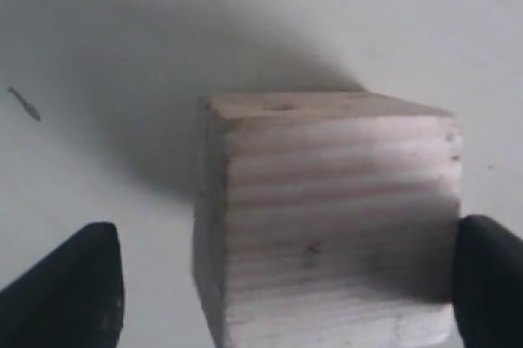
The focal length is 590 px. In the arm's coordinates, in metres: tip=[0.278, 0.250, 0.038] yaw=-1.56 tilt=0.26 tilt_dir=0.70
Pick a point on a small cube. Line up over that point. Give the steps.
Small cube: pixel (328, 206)
Going straight down, the gripper lands at: (289, 264)
Offset right in the picture: about 0.008 m
Offset up in the picture: about 0.016 m
Picture right, in the arm's axes = (cos(yaw), sin(yaw)) = (cos(-1.56), sin(-1.56)) = (0.011, -1.000)
Picture up, in the arm's axes = (-sin(yaw), cos(yaw)) = (1.000, 0.011)
Move = offset right * picture right + offset up * picture up = 0.008 * (0.011, -1.000) + 0.016 * (1.000, 0.011) = (0.016, -0.008) m
New position = tip + move = (0.278, 0.250) + (0.016, -0.008) = (0.294, 0.242) m
Distance to move = sqrt(0.016^2 + (-0.008)^2) = 0.018 m
Lined up already (within 0.02 m)? 0.018 < 0.02, so yes
